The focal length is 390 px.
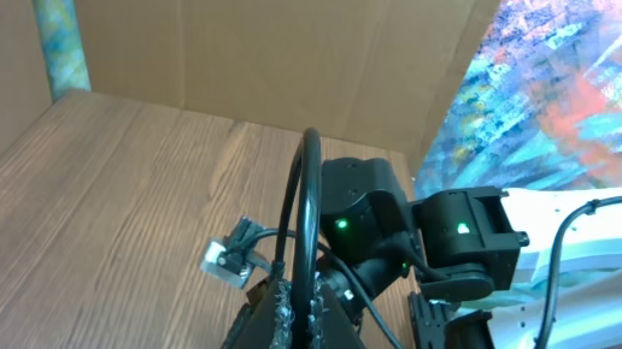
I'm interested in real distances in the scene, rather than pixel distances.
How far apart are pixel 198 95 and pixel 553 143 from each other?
34.91 inches

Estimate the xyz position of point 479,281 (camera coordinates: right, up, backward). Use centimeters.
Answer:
(12.5, -7.9, -29.3)

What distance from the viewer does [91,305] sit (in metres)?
0.55

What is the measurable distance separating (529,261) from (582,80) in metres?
0.78

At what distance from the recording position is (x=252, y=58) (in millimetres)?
828

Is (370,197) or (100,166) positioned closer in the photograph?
(370,197)

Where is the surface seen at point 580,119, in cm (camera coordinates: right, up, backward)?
(65.2, 13.3, -94.4)

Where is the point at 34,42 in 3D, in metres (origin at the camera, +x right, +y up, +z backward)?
(-0.522, 0.249, -0.717)

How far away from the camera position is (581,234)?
29.6 centimetres

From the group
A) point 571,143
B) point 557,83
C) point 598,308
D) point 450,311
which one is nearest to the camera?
point 598,308

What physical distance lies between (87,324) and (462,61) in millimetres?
822

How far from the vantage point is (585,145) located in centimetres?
99.2

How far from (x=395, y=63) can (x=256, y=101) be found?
0.32 m

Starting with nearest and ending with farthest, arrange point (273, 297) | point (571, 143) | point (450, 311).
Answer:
point (273, 297) < point (450, 311) < point (571, 143)

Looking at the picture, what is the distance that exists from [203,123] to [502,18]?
673mm

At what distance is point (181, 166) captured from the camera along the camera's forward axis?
777 millimetres

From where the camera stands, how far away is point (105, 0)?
29.61 inches

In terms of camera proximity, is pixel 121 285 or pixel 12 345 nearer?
pixel 12 345

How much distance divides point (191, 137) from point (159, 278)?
348 millimetres

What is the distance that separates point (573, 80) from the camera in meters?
0.87

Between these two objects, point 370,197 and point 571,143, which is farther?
point 571,143

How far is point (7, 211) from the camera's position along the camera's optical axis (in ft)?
2.04

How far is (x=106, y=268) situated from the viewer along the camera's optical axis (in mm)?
588
